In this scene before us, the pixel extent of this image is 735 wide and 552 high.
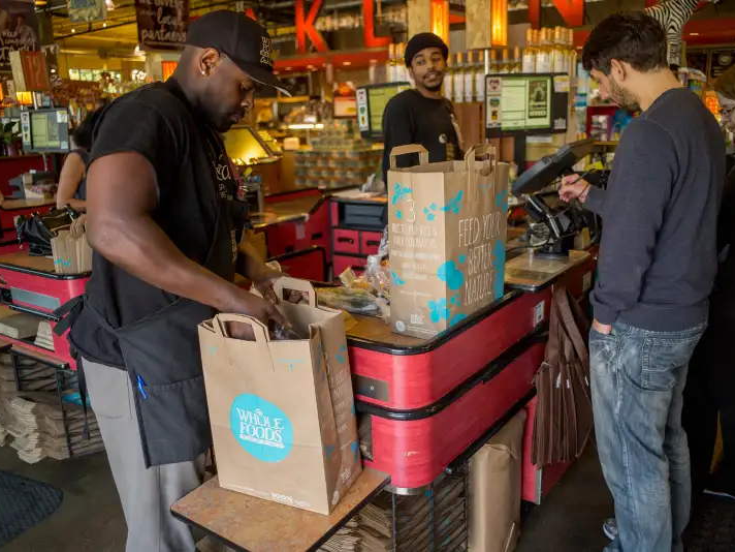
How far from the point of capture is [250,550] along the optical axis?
159cm

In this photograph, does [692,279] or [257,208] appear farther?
[257,208]

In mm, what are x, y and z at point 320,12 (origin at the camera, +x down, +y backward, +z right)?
(-5600, -13680, -1002)

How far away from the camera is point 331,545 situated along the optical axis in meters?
2.10

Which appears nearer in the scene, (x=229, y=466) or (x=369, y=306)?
(x=229, y=466)

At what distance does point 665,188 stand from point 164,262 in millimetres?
1341

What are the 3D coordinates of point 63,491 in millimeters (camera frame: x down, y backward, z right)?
(1035, -3086, -1462)

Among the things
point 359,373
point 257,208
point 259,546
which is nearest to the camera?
point 259,546

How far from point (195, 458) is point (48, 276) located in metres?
1.45

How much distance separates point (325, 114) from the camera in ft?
46.6

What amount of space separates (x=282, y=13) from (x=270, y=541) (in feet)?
50.5

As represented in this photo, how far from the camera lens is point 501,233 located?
6.74 feet

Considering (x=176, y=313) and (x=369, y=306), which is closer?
(x=176, y=313)

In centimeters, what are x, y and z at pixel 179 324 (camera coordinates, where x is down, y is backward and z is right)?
(13, -167, -49)

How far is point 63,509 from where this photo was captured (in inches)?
116

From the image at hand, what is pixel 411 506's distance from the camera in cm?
209

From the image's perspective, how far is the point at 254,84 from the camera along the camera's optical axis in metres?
1.72

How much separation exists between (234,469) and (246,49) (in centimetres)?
112

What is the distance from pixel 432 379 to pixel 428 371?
0.12ft

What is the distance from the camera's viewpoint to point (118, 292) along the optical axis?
1657mm

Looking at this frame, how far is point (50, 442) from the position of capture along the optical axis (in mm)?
3281

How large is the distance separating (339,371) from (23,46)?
994 cm

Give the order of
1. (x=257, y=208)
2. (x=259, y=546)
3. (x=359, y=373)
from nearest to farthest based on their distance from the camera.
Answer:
(x=259, y=546) < (x=359, y=373) < (x=257, y=208)
